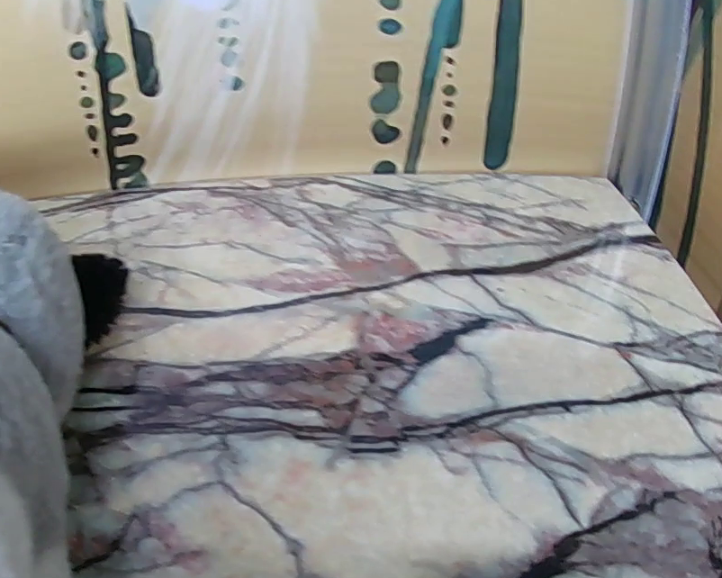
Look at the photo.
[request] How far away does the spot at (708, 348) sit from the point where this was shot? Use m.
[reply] 0.284 m from the camera.
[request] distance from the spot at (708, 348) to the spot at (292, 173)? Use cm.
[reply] Straight line: 31.4 cm.
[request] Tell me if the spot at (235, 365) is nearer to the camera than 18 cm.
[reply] No
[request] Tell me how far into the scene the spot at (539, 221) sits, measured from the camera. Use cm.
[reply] Close to 37.8 cm.
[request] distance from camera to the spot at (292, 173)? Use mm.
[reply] Close to 449 mm.
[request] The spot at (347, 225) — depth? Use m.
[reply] Close to 0.361 m.
